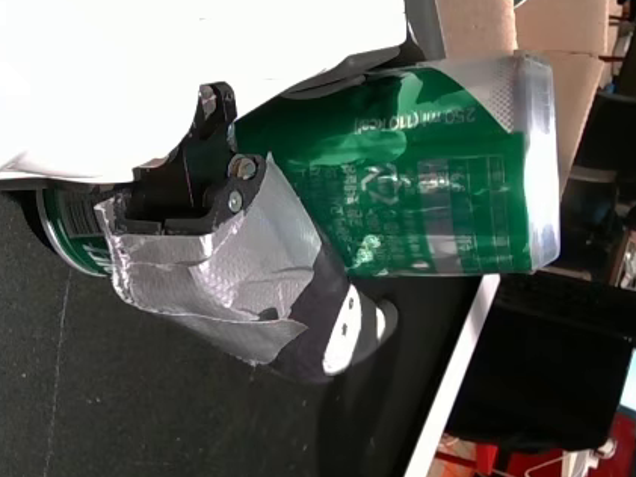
[request] closest to cam between the point at column 85, row 476 and the point at column 38, row 335?
[reply] The point at column 38, row 335
[request] What distance is the point at column 58, row 266 from the camera at (inches)?
[reply] 7.0 inches
[request] Can you tell how far the point at column 14, row 322 is from the camera (inches)?
[reply] 6.6 inches
[request] For the log: distance between the point at column 86, row 423 and the point at column 85, row 476 (inches)?
[reply] 0.8 inches
[request] What's the distance to the point at column 86, row 423 from the camera position (inches)?
[reply] 7.9 inches
[request] What's the range from the camera to the point at column 35, row 453 (inches)?
[reply] 7.2 inches
[request] what depth is the point at column 15, row 352 at
In inches, please.
[reply] 6.7 inches
